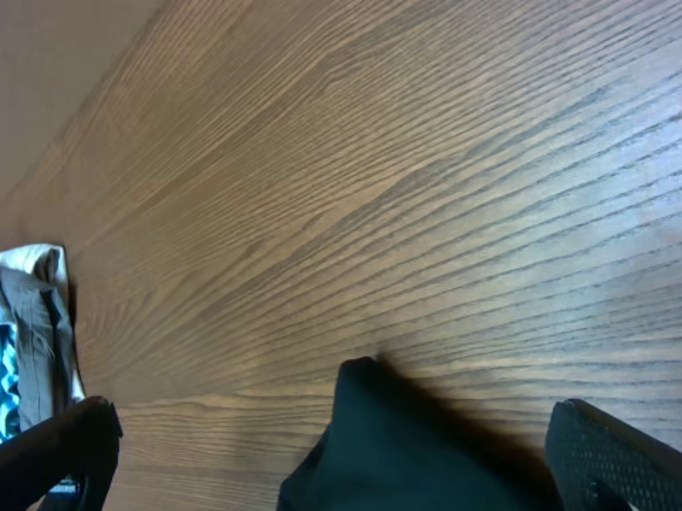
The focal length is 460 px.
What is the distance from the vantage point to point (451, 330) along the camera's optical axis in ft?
0.93

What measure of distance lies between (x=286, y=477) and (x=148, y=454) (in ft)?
0.78

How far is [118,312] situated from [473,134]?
47.0 centimetres

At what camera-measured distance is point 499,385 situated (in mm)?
266

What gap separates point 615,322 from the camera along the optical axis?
0.744 ft

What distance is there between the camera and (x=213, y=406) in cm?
44.4

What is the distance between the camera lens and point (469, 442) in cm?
27.6

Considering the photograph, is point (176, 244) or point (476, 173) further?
point (176, 244)

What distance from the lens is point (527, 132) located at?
245mm

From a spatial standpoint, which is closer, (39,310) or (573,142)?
(573,142)

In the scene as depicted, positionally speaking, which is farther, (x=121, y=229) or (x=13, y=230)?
(x=13, y=230)

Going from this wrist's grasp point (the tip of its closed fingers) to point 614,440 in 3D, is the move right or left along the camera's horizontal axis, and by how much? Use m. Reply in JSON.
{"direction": "right", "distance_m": 0.046}

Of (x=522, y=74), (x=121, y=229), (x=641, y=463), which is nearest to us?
(x=641, y=463)

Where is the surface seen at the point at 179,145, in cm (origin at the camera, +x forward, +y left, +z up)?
(44.1, 15.6, 10.7)

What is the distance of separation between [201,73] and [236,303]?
0.21 meters

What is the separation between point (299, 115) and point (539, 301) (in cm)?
21.2

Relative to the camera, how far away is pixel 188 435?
0.47 meters

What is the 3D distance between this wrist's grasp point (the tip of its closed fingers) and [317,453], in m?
0.28

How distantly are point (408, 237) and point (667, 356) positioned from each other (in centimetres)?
14.7

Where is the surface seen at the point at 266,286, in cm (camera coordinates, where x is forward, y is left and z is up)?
(38.2, 6.2, -2.5)

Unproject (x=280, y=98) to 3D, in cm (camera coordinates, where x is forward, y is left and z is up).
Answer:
(35.3, 4.7, 12.1)

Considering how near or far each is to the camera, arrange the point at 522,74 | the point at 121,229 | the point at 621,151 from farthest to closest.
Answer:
1. the point at 121,229
2. the point at 522,74
3. the point at 621,151

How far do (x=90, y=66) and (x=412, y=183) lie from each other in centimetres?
41.0

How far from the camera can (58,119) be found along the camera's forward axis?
22.82 inches

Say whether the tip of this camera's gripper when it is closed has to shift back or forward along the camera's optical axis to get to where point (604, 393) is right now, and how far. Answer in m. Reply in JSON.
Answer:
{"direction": "forward", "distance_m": 0.138}

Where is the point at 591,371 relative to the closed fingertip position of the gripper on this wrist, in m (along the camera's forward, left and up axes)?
(0.140, -0.129, -0.024)

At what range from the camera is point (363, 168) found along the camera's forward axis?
1.023ft
